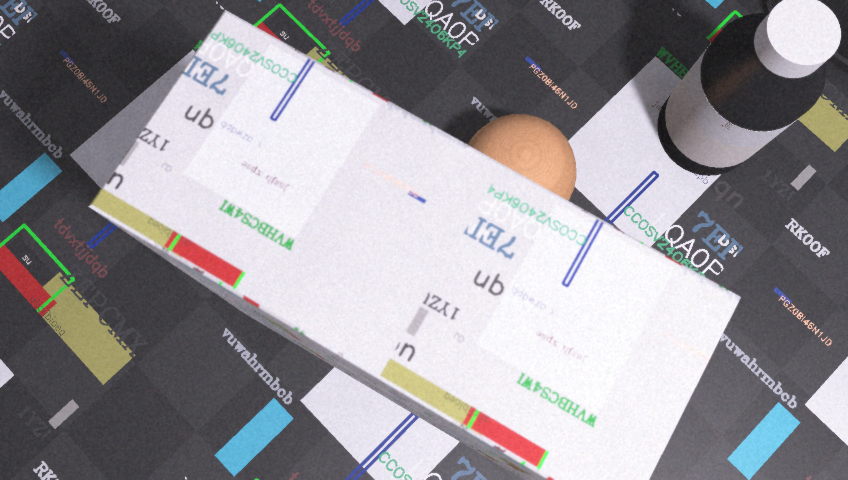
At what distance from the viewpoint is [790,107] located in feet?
1.202

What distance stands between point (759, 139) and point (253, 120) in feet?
0.862

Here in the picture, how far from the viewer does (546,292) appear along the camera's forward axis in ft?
0.711

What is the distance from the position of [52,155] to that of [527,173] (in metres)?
0.250

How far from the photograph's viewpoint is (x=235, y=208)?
8.66 inches

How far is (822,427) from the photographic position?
1.390 feet

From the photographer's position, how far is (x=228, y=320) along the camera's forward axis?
1.411ft

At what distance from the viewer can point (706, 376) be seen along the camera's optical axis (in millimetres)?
428

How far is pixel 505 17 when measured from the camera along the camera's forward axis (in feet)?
1.537

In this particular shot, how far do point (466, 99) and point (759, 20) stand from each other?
0.505 feet

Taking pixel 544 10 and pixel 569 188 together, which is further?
pixel 544 10

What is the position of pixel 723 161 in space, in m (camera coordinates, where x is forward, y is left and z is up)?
(0.426, -0.150, 0.039)

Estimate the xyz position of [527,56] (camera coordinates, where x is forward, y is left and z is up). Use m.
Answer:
(0.464, -0.056, 0.100)

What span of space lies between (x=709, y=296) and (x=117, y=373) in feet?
1.018

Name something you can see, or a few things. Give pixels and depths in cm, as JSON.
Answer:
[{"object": "box", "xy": [417, 262], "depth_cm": 21.8}]

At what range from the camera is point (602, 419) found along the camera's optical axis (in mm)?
210

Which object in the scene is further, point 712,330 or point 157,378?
point 157,378

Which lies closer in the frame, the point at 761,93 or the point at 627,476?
the point at 627,476
